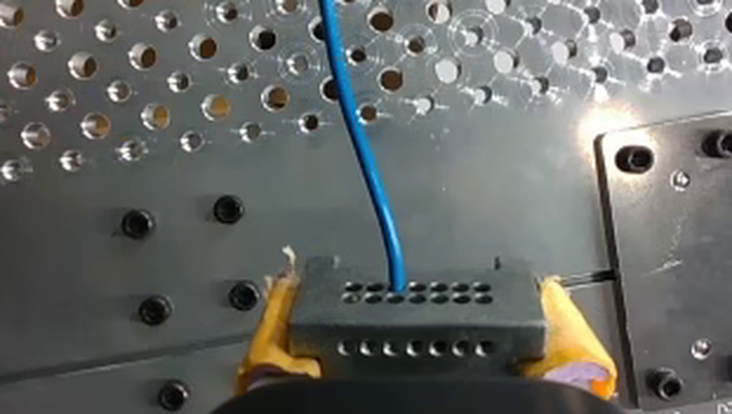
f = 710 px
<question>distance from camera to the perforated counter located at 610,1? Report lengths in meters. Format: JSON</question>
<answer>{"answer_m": 0.238}</answer>
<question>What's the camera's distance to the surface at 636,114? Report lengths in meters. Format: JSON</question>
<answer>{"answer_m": 0.242}</answer>
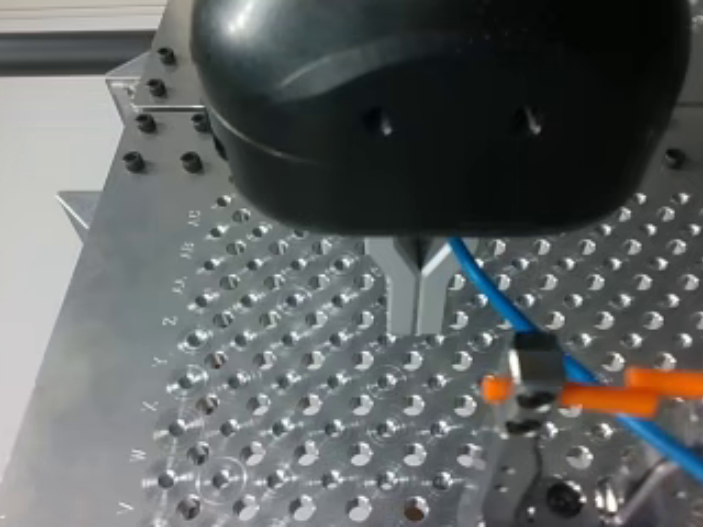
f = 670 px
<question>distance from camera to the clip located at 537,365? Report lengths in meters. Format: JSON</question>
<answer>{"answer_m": 0.077}</answer>
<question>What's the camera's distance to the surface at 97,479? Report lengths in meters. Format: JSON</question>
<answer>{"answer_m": 0.245}</answer>
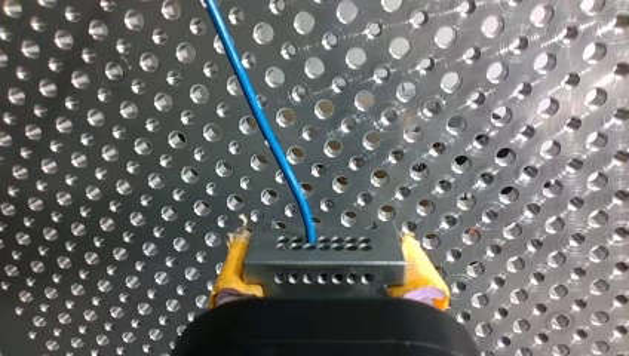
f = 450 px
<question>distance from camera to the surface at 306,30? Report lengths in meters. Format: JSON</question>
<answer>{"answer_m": 0.206}</answer>
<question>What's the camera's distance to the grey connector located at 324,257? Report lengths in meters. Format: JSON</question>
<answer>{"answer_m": 0.114}</answer>
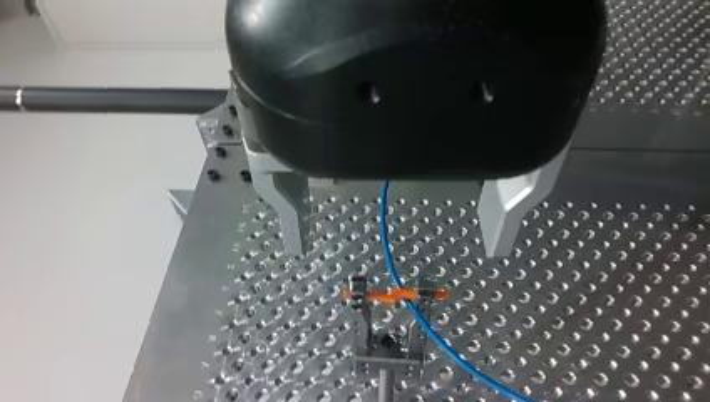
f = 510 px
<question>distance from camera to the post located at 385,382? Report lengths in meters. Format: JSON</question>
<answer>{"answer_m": 0.257}</answer>
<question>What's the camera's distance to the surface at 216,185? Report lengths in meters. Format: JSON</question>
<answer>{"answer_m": 0.456}</answer>
